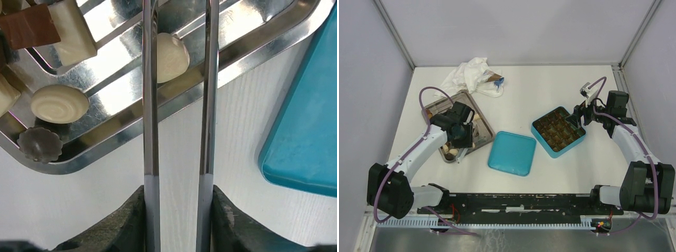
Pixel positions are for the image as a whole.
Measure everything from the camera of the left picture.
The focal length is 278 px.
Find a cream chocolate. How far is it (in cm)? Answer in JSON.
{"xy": [170, 56], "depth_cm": 17.7}
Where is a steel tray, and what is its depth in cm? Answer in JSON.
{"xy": [98, 150], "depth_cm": 21.5}
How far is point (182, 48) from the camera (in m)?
0.179
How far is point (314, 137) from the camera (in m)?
0.233
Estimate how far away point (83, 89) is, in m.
0.198
